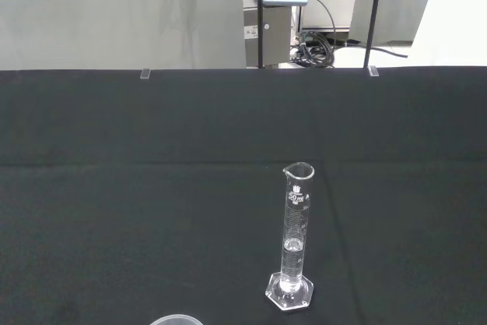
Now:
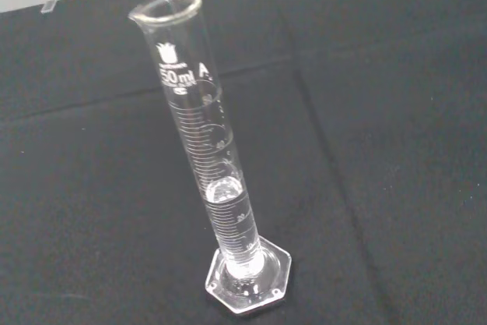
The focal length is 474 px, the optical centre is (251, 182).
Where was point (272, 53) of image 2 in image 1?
[309, 151]
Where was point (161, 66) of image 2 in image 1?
[291, 192]
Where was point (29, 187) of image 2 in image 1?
[151, 212]
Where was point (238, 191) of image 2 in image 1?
[300, 247]
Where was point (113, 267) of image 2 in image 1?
[209, 272]
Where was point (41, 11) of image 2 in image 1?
[140, 77]
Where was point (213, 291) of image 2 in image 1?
[269, 296]
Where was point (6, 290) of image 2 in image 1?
[145, 274]
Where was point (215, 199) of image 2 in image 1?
[288, 248]
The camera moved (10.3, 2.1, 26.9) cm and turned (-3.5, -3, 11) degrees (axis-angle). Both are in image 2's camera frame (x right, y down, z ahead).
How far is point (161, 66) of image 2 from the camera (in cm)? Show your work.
In image 1: (291, 192)
Lens distortion: small
With the camera's turn undone = (291, 192) rotated by (3.5, 3, -11) degrees = (314, 153)
Parallax in x = 314 - 161 = 153 px
Pixels from centre = 314 - 251 = 63 px
Depth = (focal length · move right - pixels from centre · move ahead) / parallax = (474 · 10.3 - 63 · 26.9) / 153 = (4882.2 - 1694.7) / 153 = 3187.5 / 153 = 20.8 cm
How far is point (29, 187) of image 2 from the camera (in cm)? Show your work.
In image 1: (151, 212)
Lens distortion: small
With the camera's turn undone = (151, 212) rotated by (3.5, 3, -11) degrees = (181, 199)
Parallax in x = 181 - 29 = 152 px
Pixels from centre = 181 - 251 = -70 px
Depth = (focal length · move right - pixels from centre · move ahead) / parallax = (474 · 10.3 - (-70) · 26.9) / 152 = (4882.2 - (-1883)) / 152 = 6765.2 / 152 = 44.5 cm
